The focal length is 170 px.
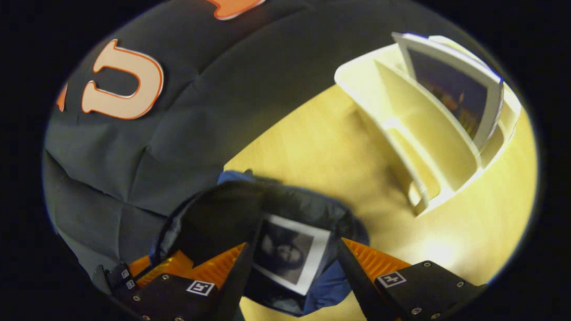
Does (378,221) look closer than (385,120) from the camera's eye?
Yes

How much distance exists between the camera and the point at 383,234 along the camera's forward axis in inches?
9.36

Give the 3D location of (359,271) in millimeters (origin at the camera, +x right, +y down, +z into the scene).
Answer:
(49, 80, 78)

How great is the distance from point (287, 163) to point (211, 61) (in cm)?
36.7

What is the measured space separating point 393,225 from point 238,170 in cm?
51.9

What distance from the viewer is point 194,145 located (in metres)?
0.517

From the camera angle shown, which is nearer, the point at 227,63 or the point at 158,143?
the point at 227,63

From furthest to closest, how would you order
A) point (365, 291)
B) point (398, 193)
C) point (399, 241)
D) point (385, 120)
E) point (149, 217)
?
point (149, 217)
point (385, 120)
point (398, 193)
point (399, 241)
point (365, 291)

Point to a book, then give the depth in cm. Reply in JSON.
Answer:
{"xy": [290, 252], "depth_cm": 27.0}

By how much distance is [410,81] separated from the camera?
0.504 ft

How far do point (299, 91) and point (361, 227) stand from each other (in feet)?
1.442

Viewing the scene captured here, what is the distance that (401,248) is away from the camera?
7.95 inches

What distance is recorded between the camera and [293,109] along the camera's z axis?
1.749 feet

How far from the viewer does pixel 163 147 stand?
0.467 m

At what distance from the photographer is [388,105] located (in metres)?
0.269

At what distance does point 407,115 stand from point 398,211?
200 millimetres

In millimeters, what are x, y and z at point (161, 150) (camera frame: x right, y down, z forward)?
(-433, -49, 473)

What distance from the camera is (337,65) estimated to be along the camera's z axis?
0.405 metres
